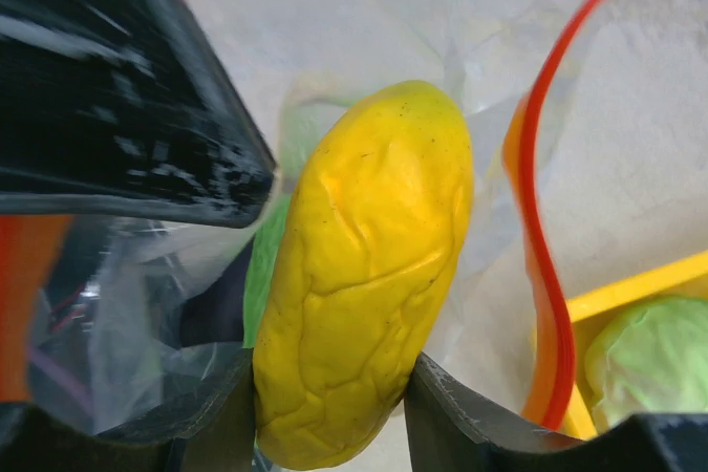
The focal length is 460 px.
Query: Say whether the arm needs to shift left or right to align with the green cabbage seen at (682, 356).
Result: Going by the photo, right.
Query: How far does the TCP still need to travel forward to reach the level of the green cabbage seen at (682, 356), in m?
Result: Approximately 0.042 metres.
